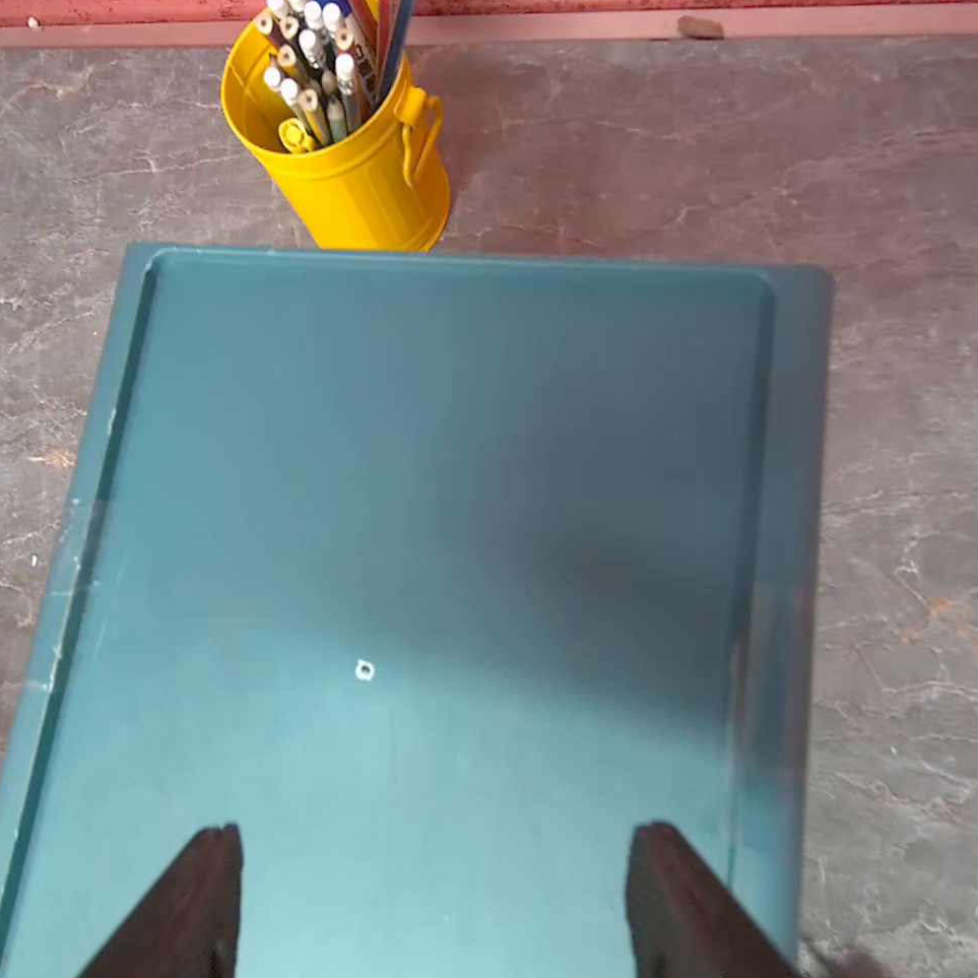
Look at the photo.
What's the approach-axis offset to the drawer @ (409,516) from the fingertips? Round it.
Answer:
8 cm
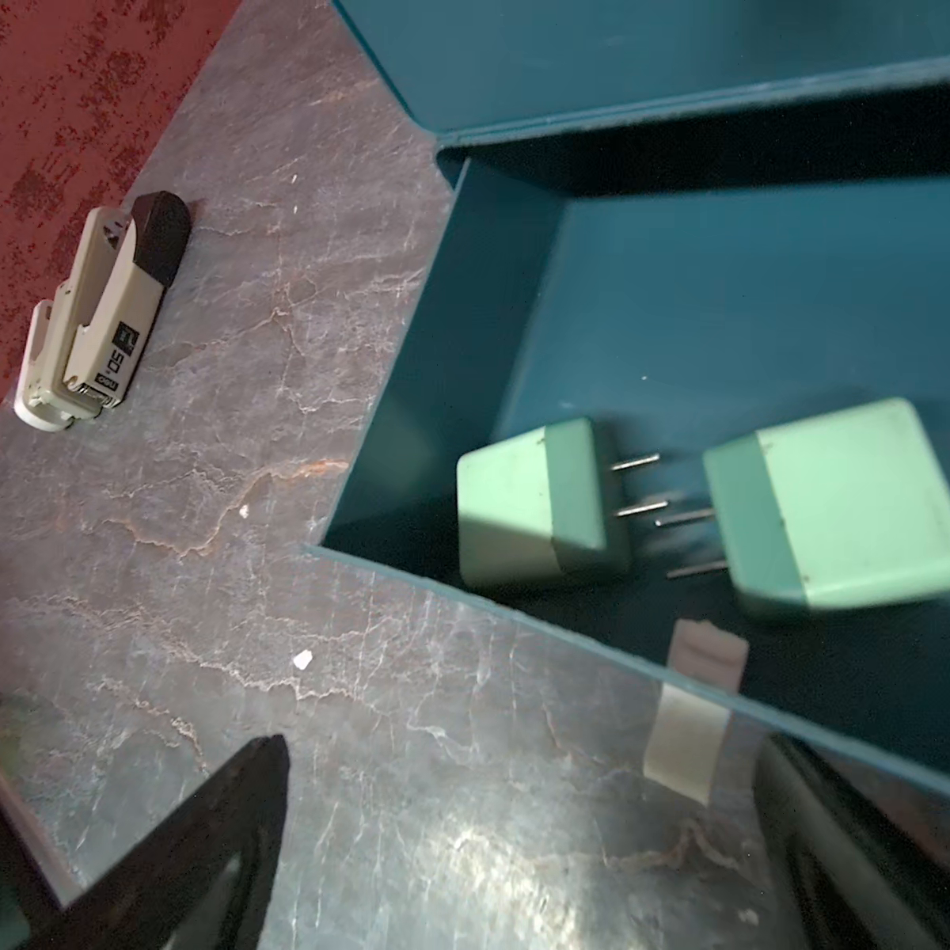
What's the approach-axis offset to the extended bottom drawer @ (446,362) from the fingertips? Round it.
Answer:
10 cm
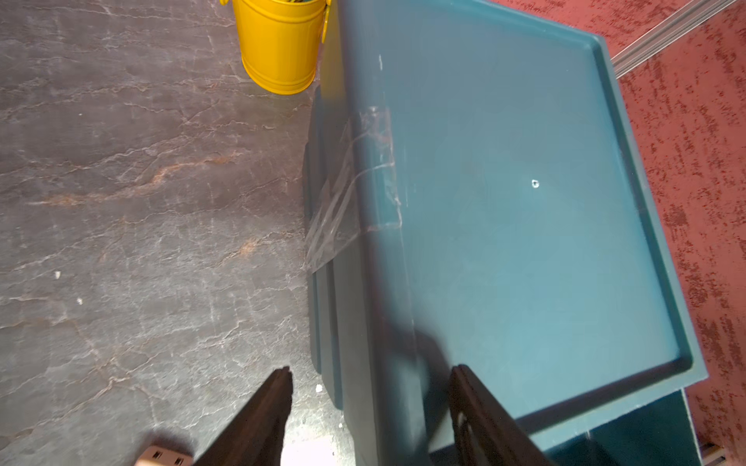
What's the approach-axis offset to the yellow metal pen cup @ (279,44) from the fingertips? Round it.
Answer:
26 cm
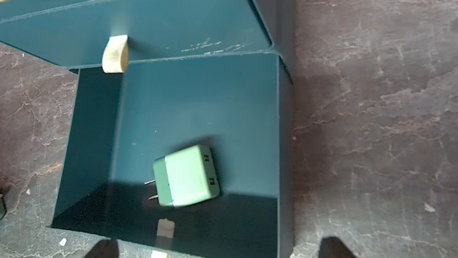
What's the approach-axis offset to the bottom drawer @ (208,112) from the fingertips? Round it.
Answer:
17 cm
